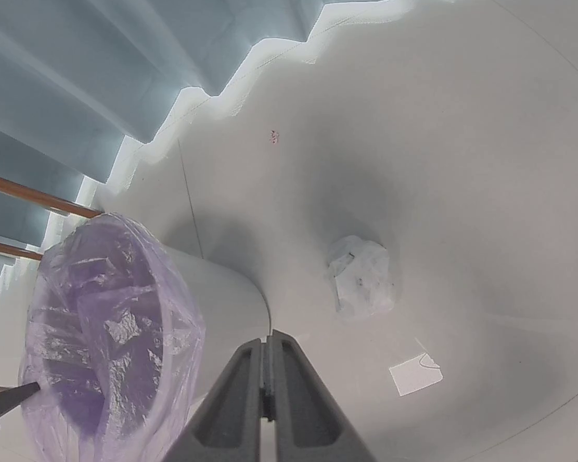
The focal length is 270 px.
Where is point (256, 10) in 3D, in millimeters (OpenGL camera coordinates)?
(-63, 469, -462)

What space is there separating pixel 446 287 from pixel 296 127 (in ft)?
1.25

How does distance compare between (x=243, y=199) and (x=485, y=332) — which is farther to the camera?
(x=243, y=199)

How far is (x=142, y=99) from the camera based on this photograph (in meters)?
0.52

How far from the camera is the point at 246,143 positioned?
0.54 m

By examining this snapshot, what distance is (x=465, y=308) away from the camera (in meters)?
0.33

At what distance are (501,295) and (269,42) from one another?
2.390 feet

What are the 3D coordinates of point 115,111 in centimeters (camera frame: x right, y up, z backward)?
(-38.0, 25.5, -48.3)

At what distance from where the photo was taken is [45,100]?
42.8 cm

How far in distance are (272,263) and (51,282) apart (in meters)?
0.32

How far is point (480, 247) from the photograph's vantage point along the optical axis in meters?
0.34

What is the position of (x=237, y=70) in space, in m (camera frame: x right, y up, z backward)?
(-0.131, 0.417, -0.621)

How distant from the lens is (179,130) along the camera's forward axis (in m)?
0.64

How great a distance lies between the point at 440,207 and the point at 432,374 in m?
0.23

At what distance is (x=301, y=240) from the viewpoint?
43.9 cm

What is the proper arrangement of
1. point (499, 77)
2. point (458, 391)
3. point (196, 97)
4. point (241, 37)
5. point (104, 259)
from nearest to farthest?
point (104, 259)
point (458, 391)
point (499, 77)
point (241, 37)
point (196, 97)

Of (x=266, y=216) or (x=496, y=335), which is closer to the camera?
(x=496, y=335)

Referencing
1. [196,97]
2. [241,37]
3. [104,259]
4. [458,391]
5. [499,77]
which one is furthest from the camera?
[196,97]

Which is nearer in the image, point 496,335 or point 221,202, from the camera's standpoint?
point 496,335

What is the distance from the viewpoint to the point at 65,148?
0.52 meters

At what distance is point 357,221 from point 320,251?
0.07 m

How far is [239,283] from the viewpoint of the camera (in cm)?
40.0

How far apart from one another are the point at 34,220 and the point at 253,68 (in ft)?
2.79
